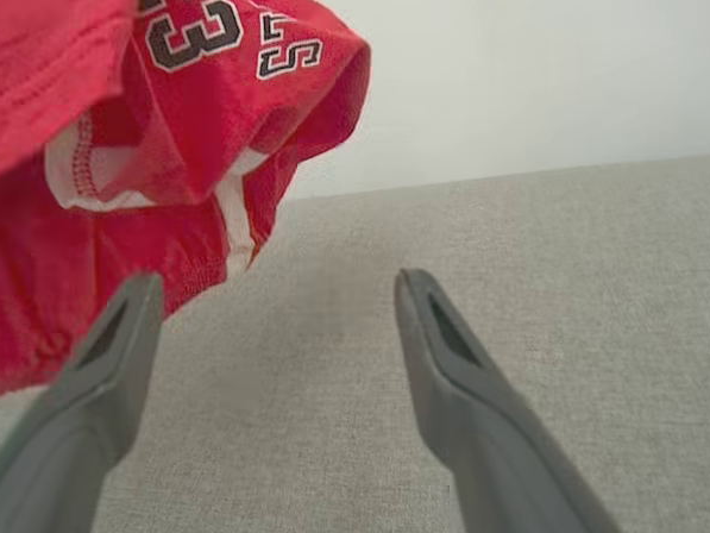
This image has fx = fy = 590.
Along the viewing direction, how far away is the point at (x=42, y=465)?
around 0.068 m
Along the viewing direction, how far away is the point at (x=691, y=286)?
around 0.283 m
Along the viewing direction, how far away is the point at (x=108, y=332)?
around 0.094 m
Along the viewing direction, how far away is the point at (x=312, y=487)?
around 0.228 m
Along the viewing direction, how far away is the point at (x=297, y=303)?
around 0.333 m
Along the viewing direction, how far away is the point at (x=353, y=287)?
around 0.339 m
